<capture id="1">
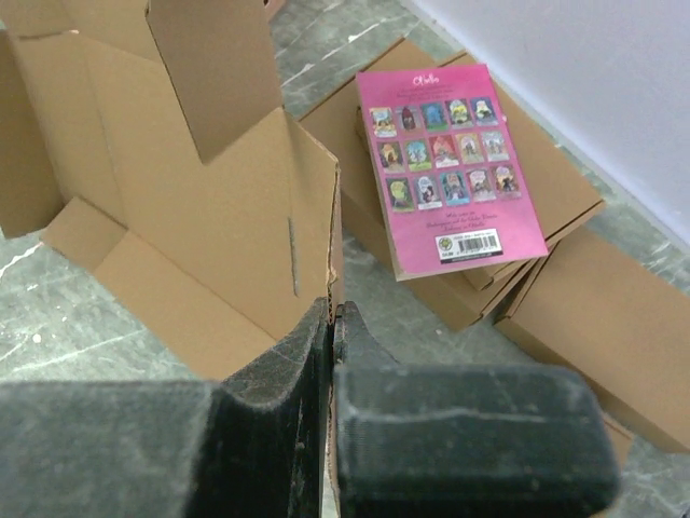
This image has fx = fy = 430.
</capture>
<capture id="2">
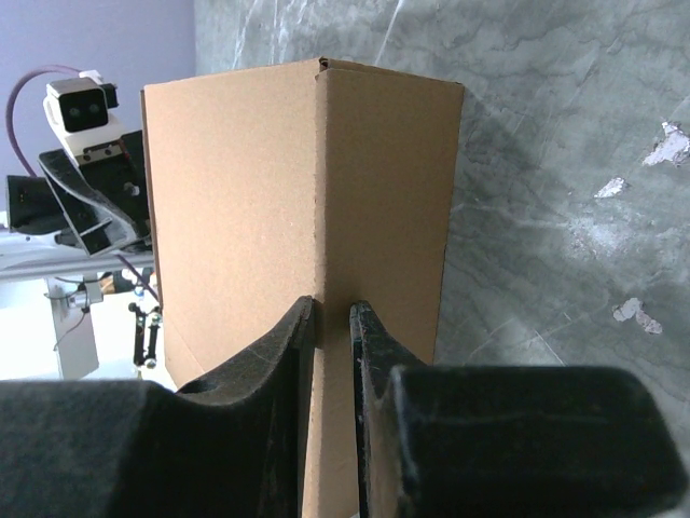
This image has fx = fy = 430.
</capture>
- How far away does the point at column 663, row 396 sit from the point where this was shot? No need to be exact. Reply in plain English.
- It's about 10 centimetres away.
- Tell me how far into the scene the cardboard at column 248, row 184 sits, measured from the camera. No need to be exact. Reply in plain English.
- Depth: 18 centimetres.
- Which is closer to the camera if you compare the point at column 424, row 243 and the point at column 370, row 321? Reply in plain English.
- Going with the point at column 370, row 321.
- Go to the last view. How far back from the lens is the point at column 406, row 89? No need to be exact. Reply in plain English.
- 14 centimetres from the camera.
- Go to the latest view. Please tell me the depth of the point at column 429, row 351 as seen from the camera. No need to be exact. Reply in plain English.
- Looks like 19 centimetres.
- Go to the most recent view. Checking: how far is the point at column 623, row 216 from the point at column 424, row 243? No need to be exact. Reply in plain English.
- Best guess: 7 centimetres.
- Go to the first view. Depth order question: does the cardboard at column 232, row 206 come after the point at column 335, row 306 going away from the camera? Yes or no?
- yes
